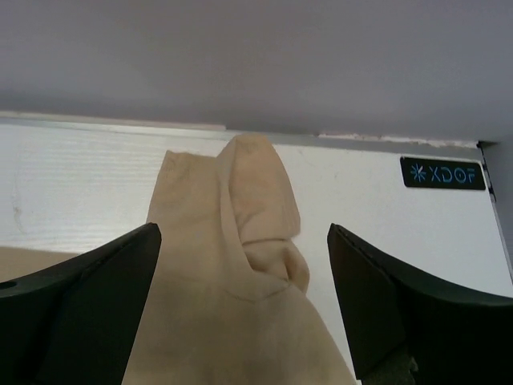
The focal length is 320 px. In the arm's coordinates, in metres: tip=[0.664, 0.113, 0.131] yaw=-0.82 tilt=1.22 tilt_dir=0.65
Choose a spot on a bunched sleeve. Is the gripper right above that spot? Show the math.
Bunched sleeve: at (240, 241)
Where the gripper would land: (215, 258)
Gap right in the picture ≈ 0.020 m
Gap up in the picture ≈ 0.016 m
Picture right, in the arm's axes = (cos(yaw), sin(yaw)) = (cos(-0.82), sin(-0.82)) = (0.682, -0.731)
Picture up, in the arm's axes = (-sin(yaw), cos(yaw)) = (0.731, 0.682)
Move = gap right × picture right + gap up × picture up = 0.020 × (0.682, -0.731) + 0.016 × (0.731, 0.682) = (0.025, -0.004) m
Goal = tip + move = (0.664, 0.113) + (0.025, -0.004) = (0.689, 0.109) m
Length of the move = √(0.025² + (-0.004)²) = 0.025 m
Lined up (within 0.02 m)? 0.025 ≥ 0.02, so no
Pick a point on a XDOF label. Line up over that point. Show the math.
XDOF label: at (442, 173)
Where the gripper would land: (215, 258)
Gap right in the picture ≈ 0.242 m
Gap up in the picture ≈ 0.100 m
Picture right, in the arm's axes = (cos(yaw), sin(yaw)) = (cos(-0.82), sin(-0.82)) = (0.682, -0.731)
Picture up, in the arm's axes = (-sin(yaw), cos(yaw)) = (0.731, 0.682)
Move = gap right × picture right + gap up × picture up = 0.242 × (0.682, -0.731) + 0.100 × (0.731, 0.682) = (0.238, -0.109) m
Goal = tip + move = (0.664, 0.113) + (0.238, -0.109) = (0.902, 0.004) m
Length of the move = √(0.238² + (-0.109)²) = 0.262 m
Lined up before the move (within 0.02 m)? 0.262 ≥ 0.02, so no
